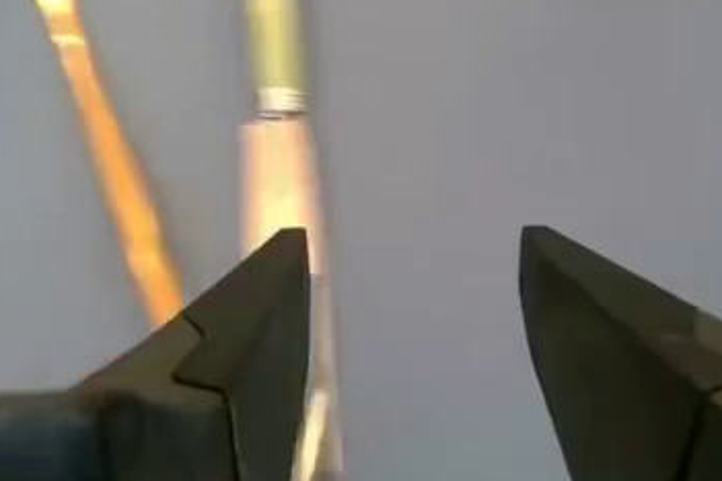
Hooking the tan wooden knife at x=95, y=114 and towing it leftward across the picture would take it which way, toward the centre or away from the centre?
Answer: away from the centre
Which way, right or left, would the green-handled knife at x=268, y=11 travel in the picture if someone kicked it straight at the tan wooden knife at x=95, y=114?
Answer: left
